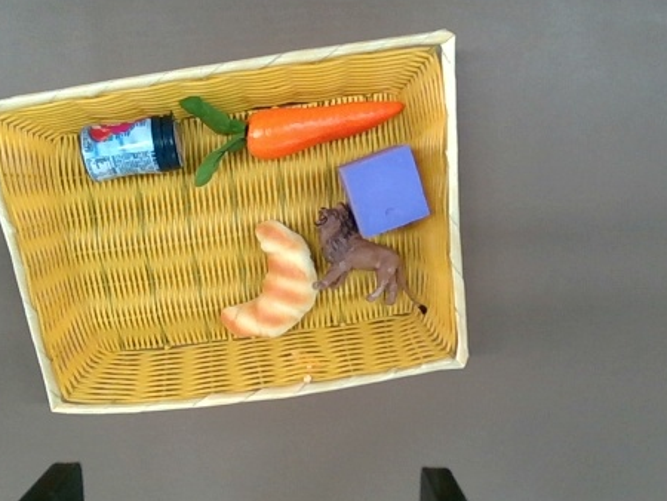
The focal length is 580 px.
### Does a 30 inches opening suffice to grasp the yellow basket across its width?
Yep.

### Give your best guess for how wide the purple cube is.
Around 2.4 inches.

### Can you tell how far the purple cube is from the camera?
Around 18.8 inches.

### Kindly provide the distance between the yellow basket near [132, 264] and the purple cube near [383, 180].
Around 9.8 inches.

